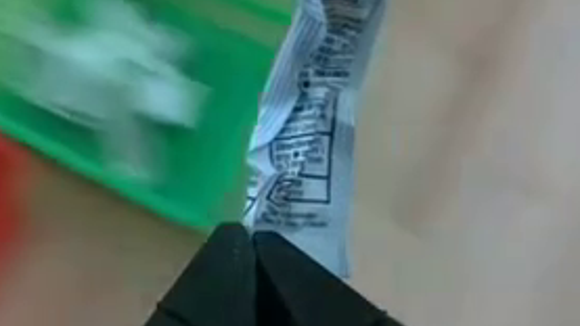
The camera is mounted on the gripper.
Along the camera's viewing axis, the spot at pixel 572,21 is 36.8 cm out.
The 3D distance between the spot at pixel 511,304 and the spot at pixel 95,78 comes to 20.4 cm.
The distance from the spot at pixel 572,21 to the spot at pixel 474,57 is 5.8 cm.
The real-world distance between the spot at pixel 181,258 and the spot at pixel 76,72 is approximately 9.6 cm.
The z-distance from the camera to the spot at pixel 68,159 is 26.5 cm.
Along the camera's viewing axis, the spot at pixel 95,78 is 29.5 cm out.
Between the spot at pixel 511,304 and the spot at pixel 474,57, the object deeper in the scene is the spot at pixel 474,57.
